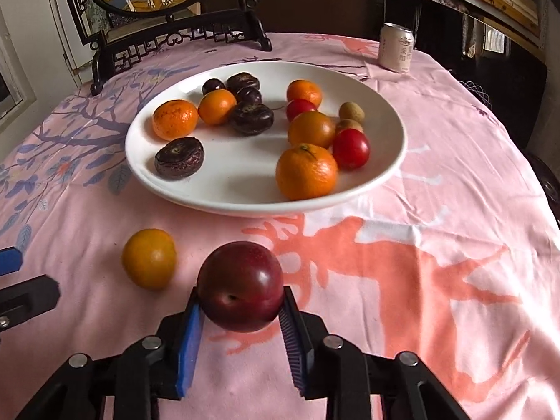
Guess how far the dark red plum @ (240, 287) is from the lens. ~9.7 centimeters
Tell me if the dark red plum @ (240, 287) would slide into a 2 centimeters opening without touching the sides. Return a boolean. False
